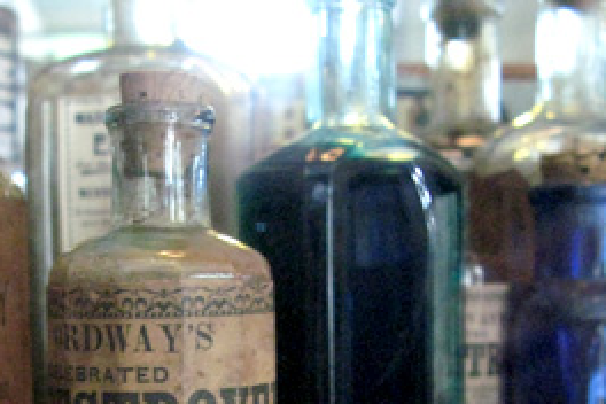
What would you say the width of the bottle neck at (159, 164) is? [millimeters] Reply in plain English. The breadth of the bottle neck at (159, 164) is about 18 millimeters.
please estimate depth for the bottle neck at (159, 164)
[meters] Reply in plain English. Looking through the camera, the bottle neck at (159, 164) is about 0.355 meters away.
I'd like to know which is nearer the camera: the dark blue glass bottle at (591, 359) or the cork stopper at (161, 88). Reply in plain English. Of the two, the dark blue glass bottle at (591, 359) and the cork stopper at (161, 88), the one nearest the camera is the cork stopper.
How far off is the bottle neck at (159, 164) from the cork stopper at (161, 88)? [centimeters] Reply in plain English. distance from the cork stopper at (161, 88) to the bottle neck at (159, 164) is roughly 1.5 centimeters
